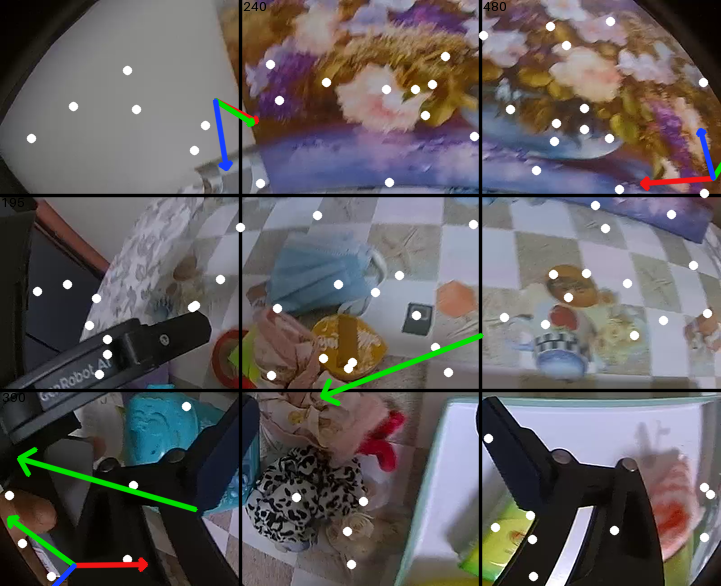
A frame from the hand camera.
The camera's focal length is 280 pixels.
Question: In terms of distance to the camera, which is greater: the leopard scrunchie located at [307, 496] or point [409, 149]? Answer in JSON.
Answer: {"result": "point [409, 149]"}

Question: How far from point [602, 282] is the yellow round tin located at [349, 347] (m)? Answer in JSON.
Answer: {"result_m": 0.222}

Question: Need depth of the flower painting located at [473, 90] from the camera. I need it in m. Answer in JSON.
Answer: {"result_m": 0.167}

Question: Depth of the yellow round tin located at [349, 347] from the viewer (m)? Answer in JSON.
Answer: {"result_m": 0.181}

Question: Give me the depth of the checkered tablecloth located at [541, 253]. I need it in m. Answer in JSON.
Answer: {"result_m": 0.200}

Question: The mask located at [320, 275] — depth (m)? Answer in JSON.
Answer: {"result_m": 0.209}

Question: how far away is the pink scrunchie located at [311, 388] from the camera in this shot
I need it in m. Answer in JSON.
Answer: {"result_m": 0.158}

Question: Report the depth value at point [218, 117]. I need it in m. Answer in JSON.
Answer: {"result_m": 0.313}

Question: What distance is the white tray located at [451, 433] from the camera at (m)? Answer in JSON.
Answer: {"result_m": 0.162}

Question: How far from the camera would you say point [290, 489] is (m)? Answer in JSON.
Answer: {"result_m": 0.144}

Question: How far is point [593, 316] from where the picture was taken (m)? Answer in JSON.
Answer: {"result_m": 0.166}

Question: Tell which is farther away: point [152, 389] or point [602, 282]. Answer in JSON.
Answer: {"result": "point [602, 282]"}

